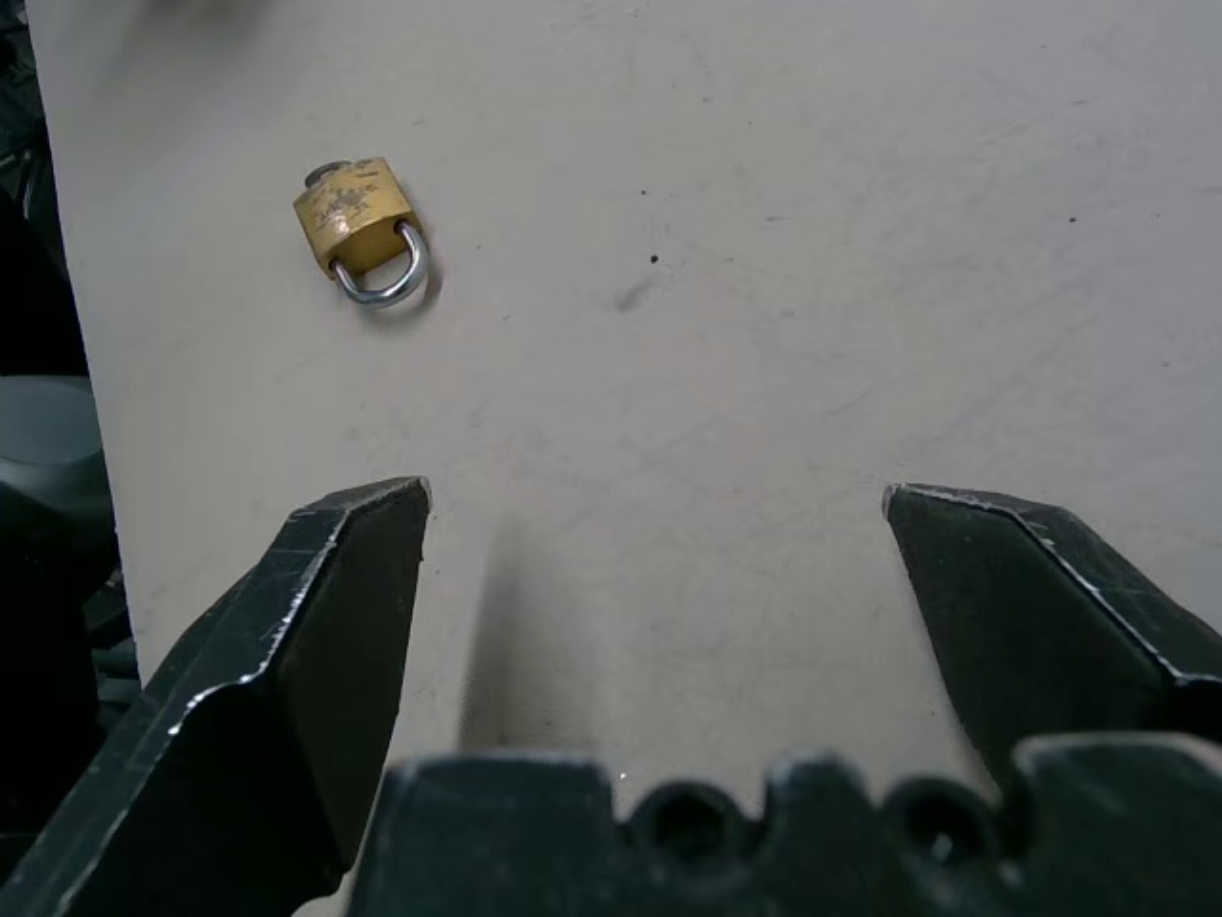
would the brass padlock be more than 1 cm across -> Yes
